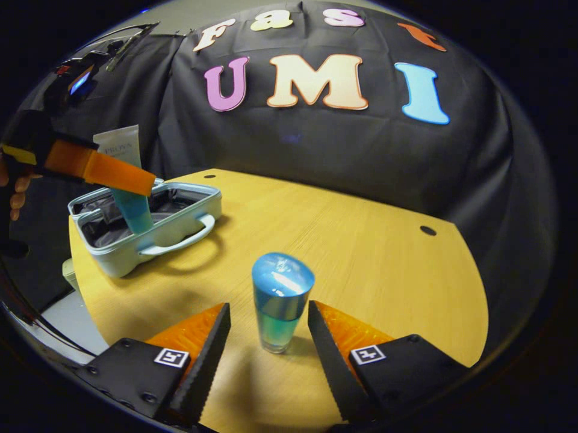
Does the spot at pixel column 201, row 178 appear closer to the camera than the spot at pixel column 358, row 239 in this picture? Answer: No
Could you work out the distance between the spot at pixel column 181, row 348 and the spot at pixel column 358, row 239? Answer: About 432 millimeters
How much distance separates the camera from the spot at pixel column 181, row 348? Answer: About 67 millimeters
